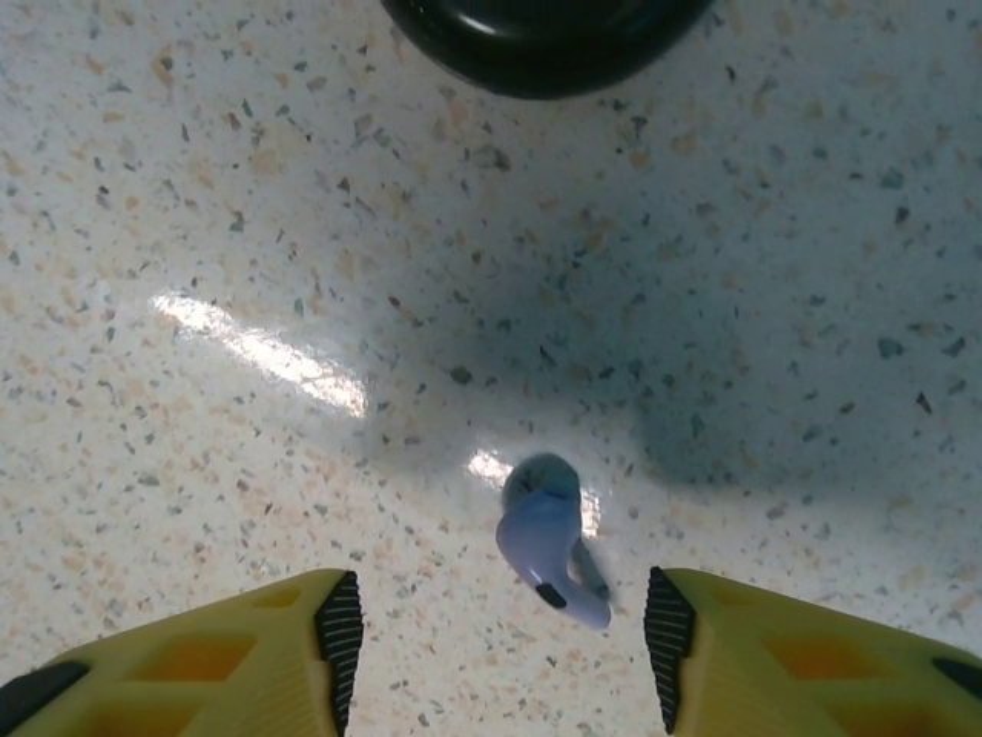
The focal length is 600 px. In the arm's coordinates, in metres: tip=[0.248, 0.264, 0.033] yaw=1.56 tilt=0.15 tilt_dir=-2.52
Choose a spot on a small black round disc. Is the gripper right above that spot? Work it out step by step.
Small black round disc: at (513, 46)
Where the gripper would land: (507, 552)
Error right in the picture ~ 0.001 m
Error up in the picture ~ 0.077 m
Picture right, in the arm's axes = (cos(yaw), sin(yaw)) = (cos(1.56), sin(1.56)) = (0.011, 1.000)
Picture up, in the arm's axes = (-sin(yaw), cos(yaw)) = (-1.000, 0.011)
Move = error right * picture right + error up * picture up = 0.001 * (0.011, 1.000) + 0.077 * (-1.000, 0.011) = (-0.077, 0.002) m
Target = tip + move = (0.248, 0.264) + (-0.077, 0.002) = (0.171, 0.266) m
Distance to move = sqrt((-0.077)**2 + 0.002**2) = 0.077 m
Lined up (within 0.02 m)? 0.077 >= 0.02, so no
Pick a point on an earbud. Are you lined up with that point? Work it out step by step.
Earbud: at (537, 536)
Where the gripper would land: (507, 552)
Error right in the picture ~ 0.005 m
Error up in the picture ~ 0.003 m
Picture right, in the arm's axes = (cos(yaw), sin(yaw)) = (cos(1.56), sin(1.56)) = (0.011, 1.000)
Picture up, in the arm's axes = (-sin(yaw), cos(yaw)) = (-1.000, 0.011)
Move = error right * picture right + error up * picture up = 0.005 * (0.011, 1.000) + 0.003 * (-1.000, 0.011) = (-0.003, 0.005) m
Target = tip + move = (0.248, 0.264) + (-0.003, 0.005) = (0.245, 0.269) m
Distance to move = sqrt((-0.003)**2 + 0.005**2) = 0.006 m
Lined up (within 0.02 m)? 0.006 < 0.02, so yes
